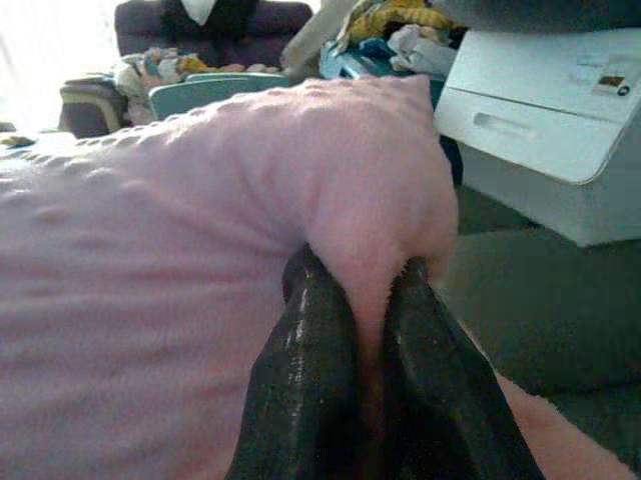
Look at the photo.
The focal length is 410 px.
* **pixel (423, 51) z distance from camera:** 0.885 m.
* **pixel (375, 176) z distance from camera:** 0.082 m.
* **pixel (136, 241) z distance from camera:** 0.109 m.
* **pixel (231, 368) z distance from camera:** 0.089 m.
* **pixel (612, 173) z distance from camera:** 0.514 m.
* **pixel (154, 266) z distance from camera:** 0.104 m.
